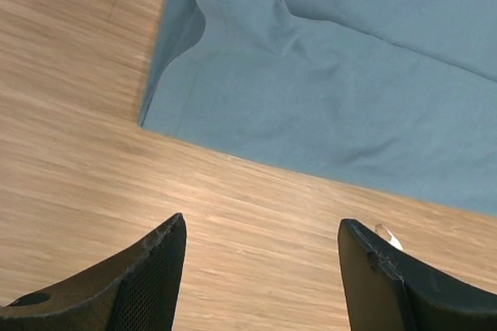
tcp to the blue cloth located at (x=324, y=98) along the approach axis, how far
16.7 centimetres
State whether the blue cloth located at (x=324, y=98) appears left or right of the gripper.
right
